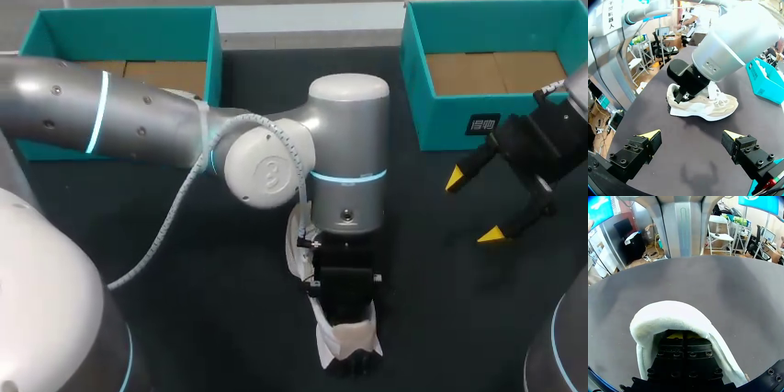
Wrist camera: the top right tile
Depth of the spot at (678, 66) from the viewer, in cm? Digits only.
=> 22.5
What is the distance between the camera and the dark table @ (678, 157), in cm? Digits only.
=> 24.6
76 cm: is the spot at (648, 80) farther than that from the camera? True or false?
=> true
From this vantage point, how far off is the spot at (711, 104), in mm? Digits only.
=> 284
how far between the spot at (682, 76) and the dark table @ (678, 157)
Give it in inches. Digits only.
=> 10.2
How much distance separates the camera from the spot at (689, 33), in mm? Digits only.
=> 2612
